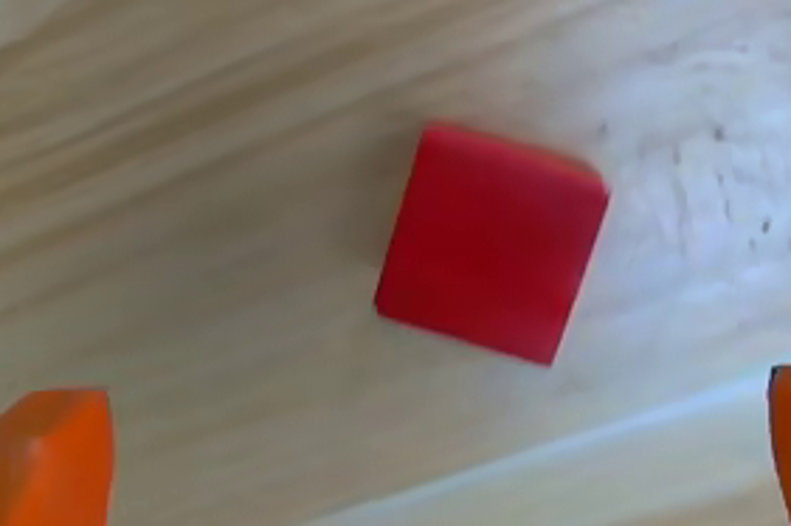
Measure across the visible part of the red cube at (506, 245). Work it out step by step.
Physical size ≈ 4.0 cm
Opposite edges: (399, 213), (588, 270)
Apparent size = √((588 − 399)² + (270 − 213)²) = 197 px
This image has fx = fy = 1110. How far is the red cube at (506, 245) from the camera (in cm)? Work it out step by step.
Distance from the camera = focal length × physical size / apparent size = 1110 × 4.0 / 197 = 22.5 cm
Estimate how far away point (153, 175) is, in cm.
27.0
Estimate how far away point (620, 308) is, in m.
0.27
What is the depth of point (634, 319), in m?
0.27
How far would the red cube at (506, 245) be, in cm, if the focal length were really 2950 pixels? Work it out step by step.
Distance from the camera = focal length × physical size / apparent size = 2950 × 4.0 / 197 = 59.9 cm
